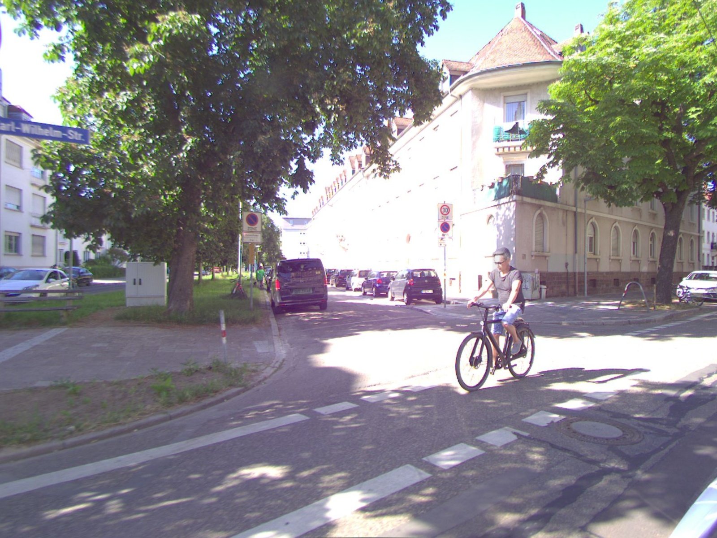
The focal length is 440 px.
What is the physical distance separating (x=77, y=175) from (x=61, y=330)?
10.6 ft

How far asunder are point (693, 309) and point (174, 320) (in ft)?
56.9

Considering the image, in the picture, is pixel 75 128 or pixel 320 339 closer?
pixel 75 128

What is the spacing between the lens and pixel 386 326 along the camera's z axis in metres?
11.5

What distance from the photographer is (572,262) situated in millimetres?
20802

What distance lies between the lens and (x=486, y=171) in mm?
21807

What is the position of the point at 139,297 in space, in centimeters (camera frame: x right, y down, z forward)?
(-695, 89, 1430)

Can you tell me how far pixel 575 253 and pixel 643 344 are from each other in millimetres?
13154

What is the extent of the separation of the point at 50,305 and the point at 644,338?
15.4 meters

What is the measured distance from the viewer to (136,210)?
37.0ft

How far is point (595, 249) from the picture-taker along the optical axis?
22963 millimetres

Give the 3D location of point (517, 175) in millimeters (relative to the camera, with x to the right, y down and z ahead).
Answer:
(6535, -3684, 18084)

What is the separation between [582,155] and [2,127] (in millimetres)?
14410

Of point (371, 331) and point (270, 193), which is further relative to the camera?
point (270, 193)

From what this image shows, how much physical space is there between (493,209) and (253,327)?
12.7m

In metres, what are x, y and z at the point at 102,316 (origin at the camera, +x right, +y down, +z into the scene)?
(-6.32, 1.14, 11.15)

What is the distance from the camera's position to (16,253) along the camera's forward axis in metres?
34.5

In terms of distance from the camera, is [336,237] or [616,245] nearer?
[616,245]

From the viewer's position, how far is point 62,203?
9732 mm

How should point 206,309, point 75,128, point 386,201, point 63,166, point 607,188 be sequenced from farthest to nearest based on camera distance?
point 386,201 → point 607,188 → point 206,309 → point 63,166 → point 75,128

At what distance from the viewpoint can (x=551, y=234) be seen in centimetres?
1951

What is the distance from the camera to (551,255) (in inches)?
770

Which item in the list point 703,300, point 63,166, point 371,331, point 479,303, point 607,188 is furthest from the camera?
point 703,300
